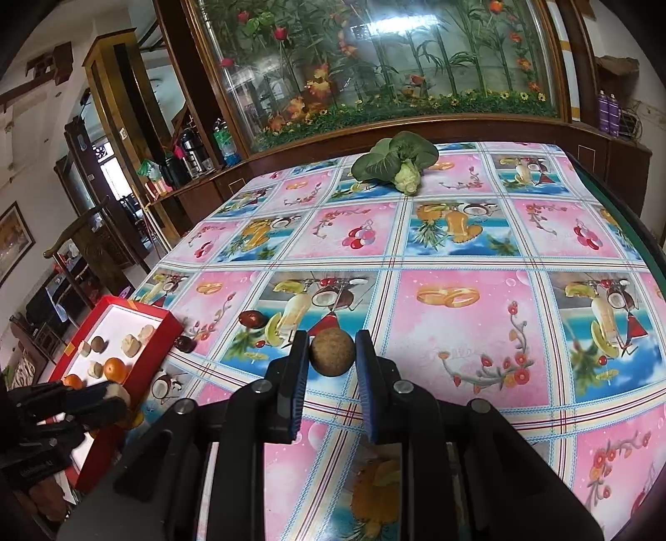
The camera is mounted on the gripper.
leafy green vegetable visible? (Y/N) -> Y
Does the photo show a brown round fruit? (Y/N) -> Y
